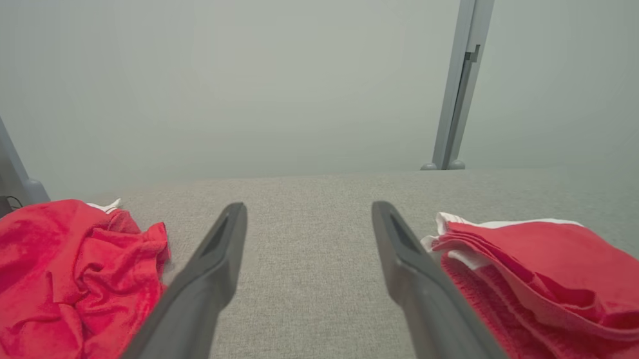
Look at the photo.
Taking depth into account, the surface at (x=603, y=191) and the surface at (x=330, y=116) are 0.48m apart.
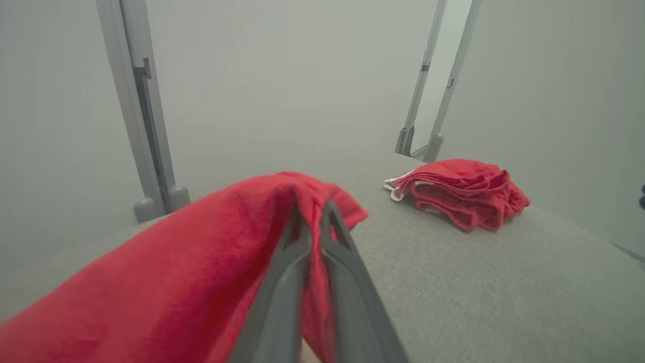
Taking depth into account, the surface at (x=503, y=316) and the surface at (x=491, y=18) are 0.92m apart.
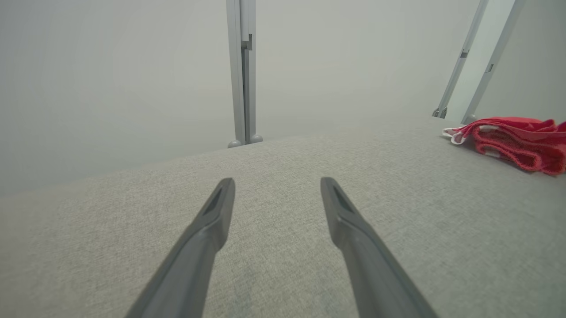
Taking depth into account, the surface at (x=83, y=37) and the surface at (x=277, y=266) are 0.52m apart.
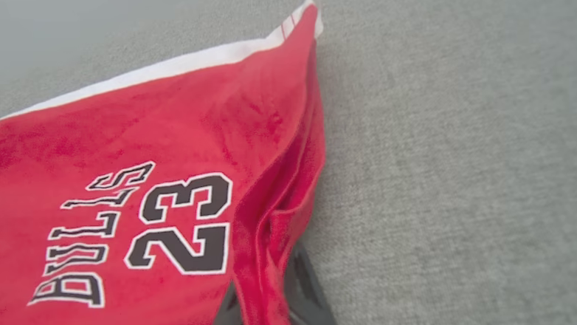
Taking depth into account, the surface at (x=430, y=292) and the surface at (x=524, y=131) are 0.06m apart.
